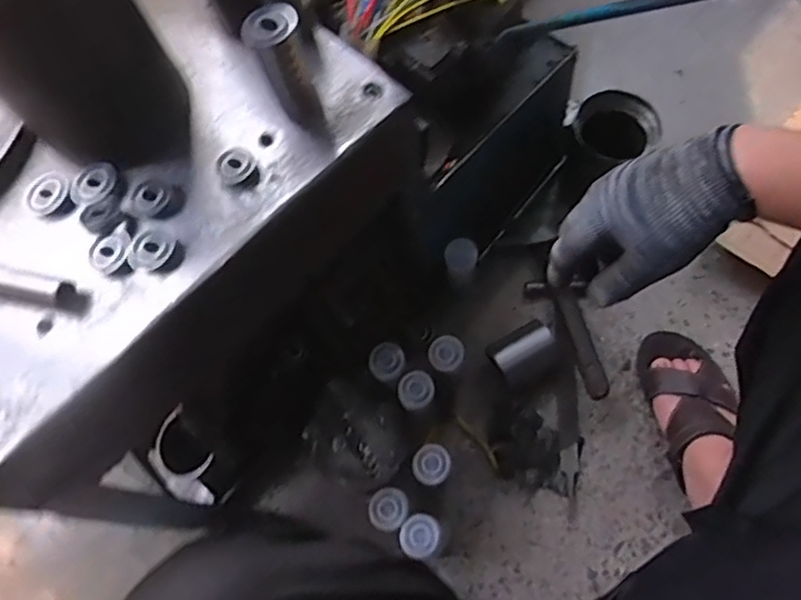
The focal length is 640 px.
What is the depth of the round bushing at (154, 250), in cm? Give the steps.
Endpoints: (127, 252), (181, 252)
Actual size ~ 4.3 cm
Size in pixels = 181 - 127 = 54 px
Distance from the camera = focal length * actual size / size in pixels = 640 * 4.3 / 54 = 51.0 cm
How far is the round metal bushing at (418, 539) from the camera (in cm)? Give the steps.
Endpoints: (421, 512), (421, 560)
Actual size ~ 5.3 cm
Size in pixels = 560 - 512 = 48 px
Distance from the camera = focal length * actual size / size in pixels = 640 * 5.3 / 48 = 70.7 cm
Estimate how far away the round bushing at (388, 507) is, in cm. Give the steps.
Endpoints: (388, 487), (388, 532)
Actual size ~ 5.3 cm
Size in pixels = 532 - 487 = 45 px
Distance from the camera = focal length * actual size / size in pixels = 640 * 5.3 / 45 = 75.4 cm
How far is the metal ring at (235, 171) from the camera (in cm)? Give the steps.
Endpoints: (217, 168), (259, 168)
Actual size ~ 3.6 cm
Size in pixels = 259 - 217 = 42 px
Distance from the camera = focal length * actual size / size in pixels = 640 * 3.6 / 42 = 54.9 cm
